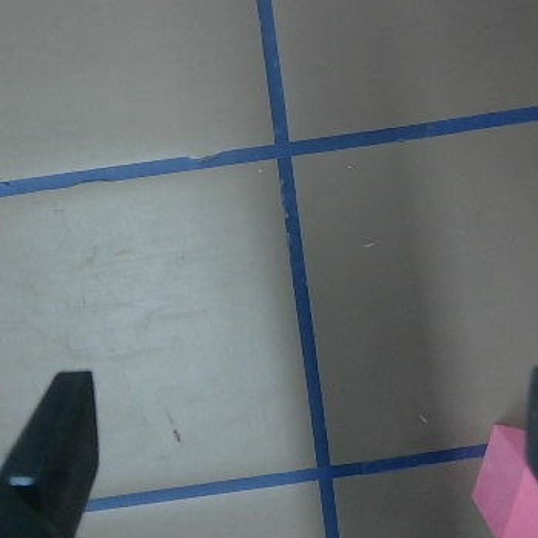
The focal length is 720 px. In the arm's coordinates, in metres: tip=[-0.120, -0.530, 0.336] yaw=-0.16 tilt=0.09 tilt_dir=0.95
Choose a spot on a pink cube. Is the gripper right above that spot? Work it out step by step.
Pink cube: pixel (518, 512)
Spot straight below the gripper: (268, 202)
Gap right in the picture: about 0.156 m
Gap up in the picture: about -0.196 m
Picture right, in the arm's axes = (cos(yaw), sin(yaw)) = (cos(-0.16), sin(-0.16)) = (0.987, -0.159)
Picture up, in the arm's axes = (-sin(yaw), cos(yaw)) = (0.159, 0.987)
Move = gap right * picture right + gap up * picture up = 0.156 * (0.987, -0.159) + (-0.196) * (0.159, 0.987) = (0.123, -0.218) m
New position = tip + move = (-0.120, -0.530) + (0.123, -0.218) = (0.003, -0.748) m
Distance to move = sqrt(0.123^2 + (-0.218)^2) = 0.250 m
Lined up (within 0.02 m)? 0.250 >= 0.02, so no
